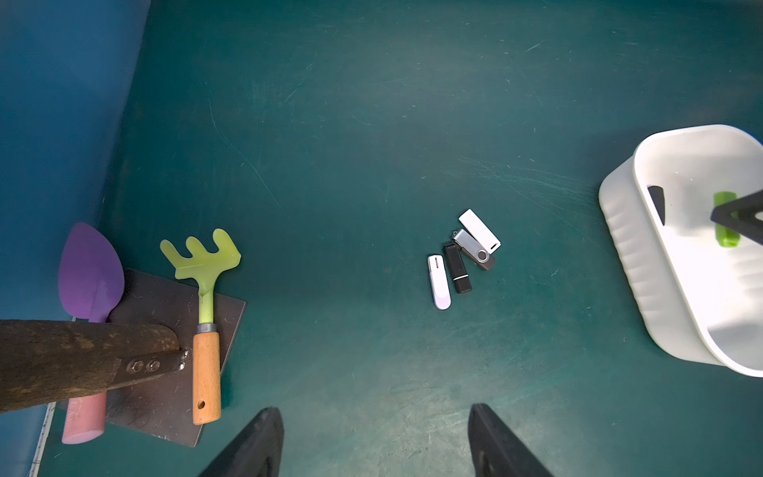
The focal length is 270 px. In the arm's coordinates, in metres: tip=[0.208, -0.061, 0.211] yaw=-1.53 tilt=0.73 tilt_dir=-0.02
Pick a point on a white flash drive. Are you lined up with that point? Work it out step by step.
White flash drive: at (441, 293)
Where the gripper would land if lowered straight down: (369, 348)
Gap right in the picture ≈ 0.079 m
Gap up in the picture ≈ 0.054 m
Picture right, in the arm's axes = (cos(yaw), sin(yaw)) = (cos(-1.53), sin(-1.53)) = (0.041, -0.999)
Picture up, in the arm's axes = (-sin(yaw), cos(yaw)) = (0.999, 0.041)
Move = gap right * picture right + gap up * picture up = 0.079 * (0.041, -0.999) + 0.054 * (0.999, 0.041) = (0.057, -0.077) m
Target = tip + move = (0.208, -0.061) + (0.057, -0.077) = (0.265, -0.138) m
Length of the move = sqrt(0.057^2 + (-0.077)^2) = 0.096 m
Lined up (within 0.02 m)? 0.096 >= 0.02, so no
